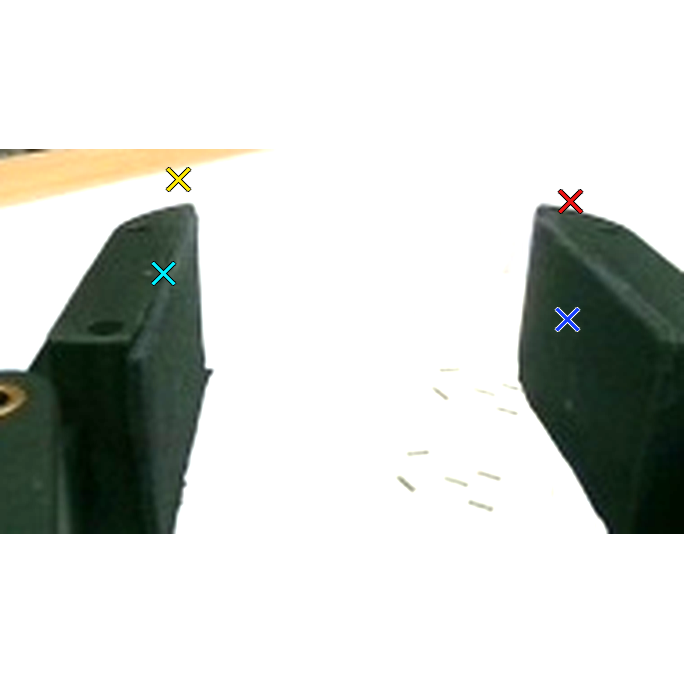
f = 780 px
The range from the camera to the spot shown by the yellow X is 45 centimeters.
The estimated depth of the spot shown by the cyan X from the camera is 9 centimeters.
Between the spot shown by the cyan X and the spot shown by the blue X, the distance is 5 centimeters.
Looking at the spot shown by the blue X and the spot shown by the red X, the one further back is the spot shown by the red X.
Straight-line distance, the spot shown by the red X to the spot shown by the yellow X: 23 centimeters.
